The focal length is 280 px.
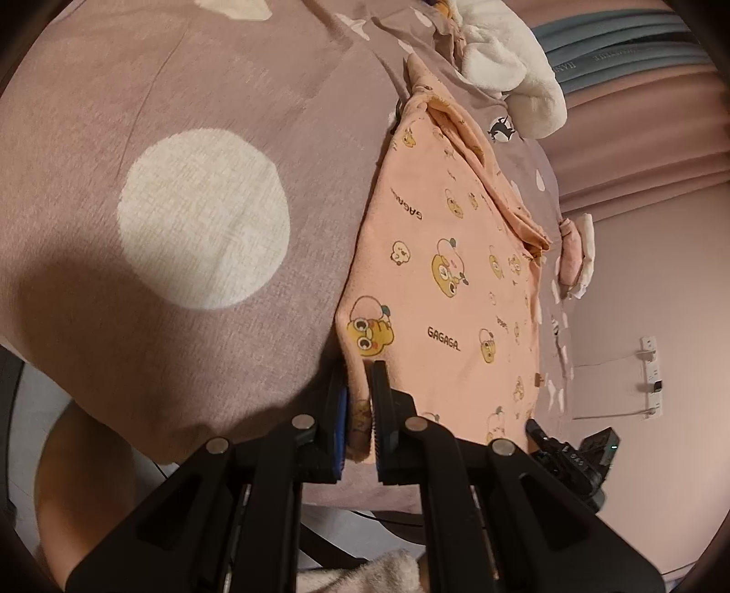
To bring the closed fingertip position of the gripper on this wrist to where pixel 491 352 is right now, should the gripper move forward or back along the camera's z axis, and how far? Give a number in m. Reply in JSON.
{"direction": "forward", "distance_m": 0.062}

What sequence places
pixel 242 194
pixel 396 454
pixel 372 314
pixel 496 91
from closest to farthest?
pixel 396 454, pixel 242 194, pixel 372 314, pixel 496 91

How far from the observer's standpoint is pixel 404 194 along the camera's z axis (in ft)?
0.513

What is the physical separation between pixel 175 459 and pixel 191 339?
0.040m

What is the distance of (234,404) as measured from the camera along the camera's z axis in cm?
7.9

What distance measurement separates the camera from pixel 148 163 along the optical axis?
63 mm

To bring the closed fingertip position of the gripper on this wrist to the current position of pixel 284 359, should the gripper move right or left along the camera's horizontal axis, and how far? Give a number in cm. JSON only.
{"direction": "left", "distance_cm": 2.8}

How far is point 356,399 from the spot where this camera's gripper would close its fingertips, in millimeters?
32

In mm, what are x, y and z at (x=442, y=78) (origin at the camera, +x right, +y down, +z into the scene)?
(141, -402, 381)

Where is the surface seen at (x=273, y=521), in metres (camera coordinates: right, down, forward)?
(-0.019, 0.046, 0.041)

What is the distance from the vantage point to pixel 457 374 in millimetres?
160

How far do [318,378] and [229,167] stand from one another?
0.086m

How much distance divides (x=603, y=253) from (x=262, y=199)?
5.881ft

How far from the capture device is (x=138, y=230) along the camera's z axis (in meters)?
0.061

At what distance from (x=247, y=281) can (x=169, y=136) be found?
6.3 cm

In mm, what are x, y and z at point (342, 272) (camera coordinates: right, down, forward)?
(-10, -10, 116)

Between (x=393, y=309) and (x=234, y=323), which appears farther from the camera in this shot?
(x=393, y=309)

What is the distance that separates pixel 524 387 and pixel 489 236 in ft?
0.570

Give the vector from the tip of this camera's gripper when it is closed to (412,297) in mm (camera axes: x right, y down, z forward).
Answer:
(24, -35, 12)

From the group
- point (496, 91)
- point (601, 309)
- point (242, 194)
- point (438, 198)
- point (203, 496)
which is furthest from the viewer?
point (601, 309)

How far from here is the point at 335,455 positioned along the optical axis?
66mm

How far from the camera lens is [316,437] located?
2.86 inches

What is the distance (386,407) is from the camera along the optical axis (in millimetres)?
85

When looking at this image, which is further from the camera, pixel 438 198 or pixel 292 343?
pixel 438 198

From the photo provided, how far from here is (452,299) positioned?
172mm

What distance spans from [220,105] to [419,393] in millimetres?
162

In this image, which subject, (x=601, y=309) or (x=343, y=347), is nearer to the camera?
(x=343, y=347)
